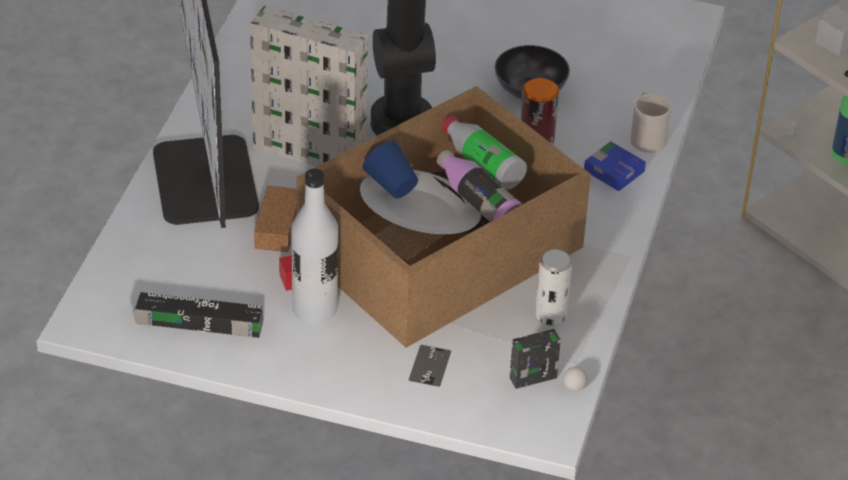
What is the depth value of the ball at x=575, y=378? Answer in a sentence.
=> Along the camera's viewing axis, the ball at x=575, y=378 is 3.72m out.
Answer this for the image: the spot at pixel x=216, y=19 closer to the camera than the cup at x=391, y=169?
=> Nope.
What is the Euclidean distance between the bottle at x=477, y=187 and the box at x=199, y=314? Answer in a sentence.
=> The estimated distance from the box at x=199, y=314 to the bottle at x=477, y=187 is 0.52m.
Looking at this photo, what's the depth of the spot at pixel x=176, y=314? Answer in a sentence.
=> The camera's distance to the spot at pixel x=176, y=314 comes out to 3.80m.
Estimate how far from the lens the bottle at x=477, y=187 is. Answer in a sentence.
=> Measured from the camera, the bottle at x=477, y=187 is 3.87m away.
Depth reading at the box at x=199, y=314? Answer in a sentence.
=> In this image, the depth of the box at x=199, y=314 is roughly 3.79m.
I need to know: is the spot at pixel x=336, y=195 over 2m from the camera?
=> Yep.
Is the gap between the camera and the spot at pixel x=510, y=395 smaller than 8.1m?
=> Yep.
